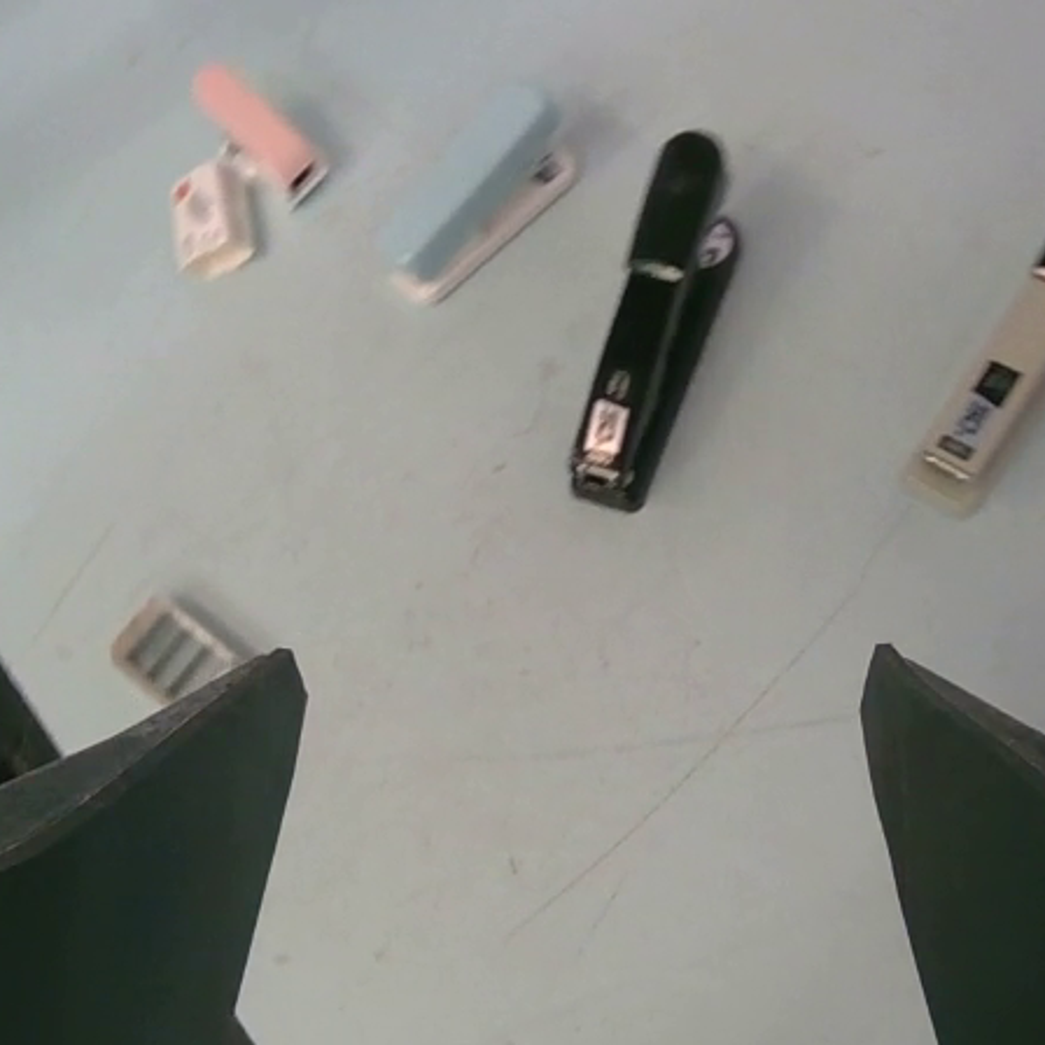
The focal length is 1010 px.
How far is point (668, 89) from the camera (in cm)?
50.6
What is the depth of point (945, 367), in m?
0.43
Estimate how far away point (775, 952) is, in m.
0.36
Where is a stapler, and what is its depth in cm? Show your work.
Location: (686, 239)
Opposite edges: (611, 507), (715, 144)
Apparent size = sqrt((715 - 611)**2 + (507 - 144)**2) = 378 px
Real size ~ 15.0 cm
Depth = focal length * real size / apparent size = 1010 * 15.0 / 378 = 40.1 cm
